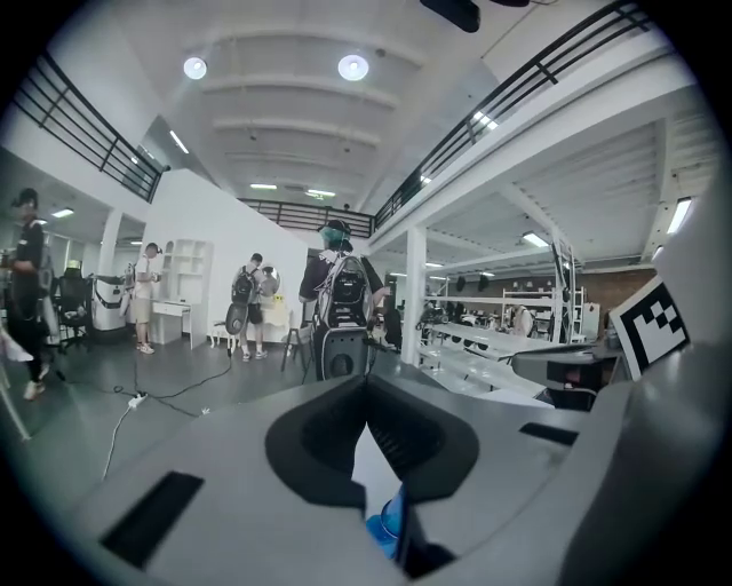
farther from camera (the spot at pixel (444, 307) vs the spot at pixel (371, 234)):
the spot at pixel (371, 234)
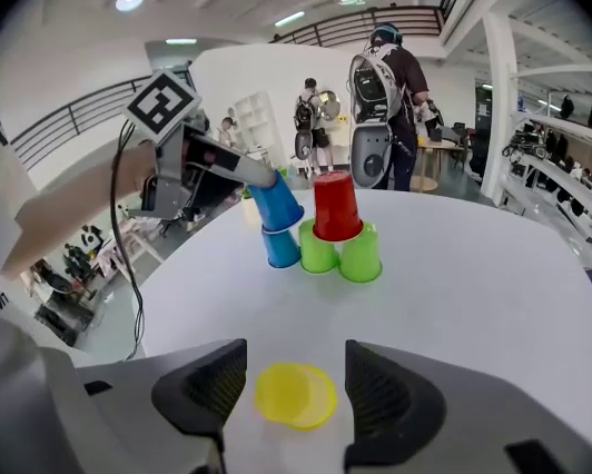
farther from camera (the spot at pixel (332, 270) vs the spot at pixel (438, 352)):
the spot at pixel (332, 270)
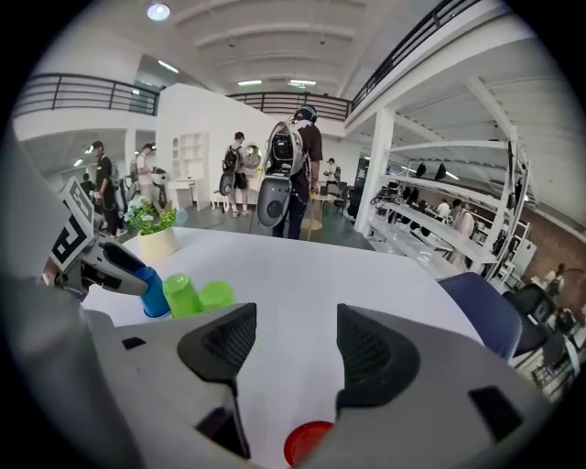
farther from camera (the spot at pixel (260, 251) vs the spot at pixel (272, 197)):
the spot at pixel (272, 197)
